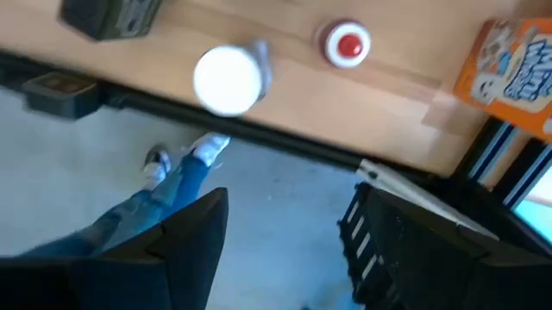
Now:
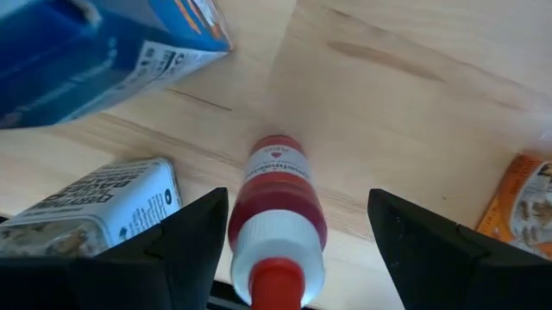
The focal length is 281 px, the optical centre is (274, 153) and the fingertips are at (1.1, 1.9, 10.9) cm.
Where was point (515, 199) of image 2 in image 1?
[481, 49]
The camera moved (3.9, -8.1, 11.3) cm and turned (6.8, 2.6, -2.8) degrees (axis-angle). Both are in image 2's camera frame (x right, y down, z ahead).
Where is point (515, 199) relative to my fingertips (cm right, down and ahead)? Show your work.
Match in image 1: (481, 49)
Lens distortion: small
With the camera's turn undone = (481, 49) rotated by (-6.8, -2.6, 2.8) degrees = (459, 97)
Parallax in y = 97 - 199 = -102 px
Pixels from centre = 97 - 153 = -56 px
Depth = (focal length * move down - pixels from centre * move ahead) / parallax = (281 * (-8.1) - (-56) * 11.3) / (-102) = (-2276.1 - (-632.8)) / (-102) = -1643.3 / (-102) = 16.1 cm
Right of the camera: about 14.0 cm
Down from the camera: about 2.7 cm
From the fingertips = (right, down, depth) - fingertips = (14.0, 2.7, 16.1) - (1.1, 1.9, 10.9) = (12.9, 0.8, 5.2) cm
Is that point where the fingertips would close? no
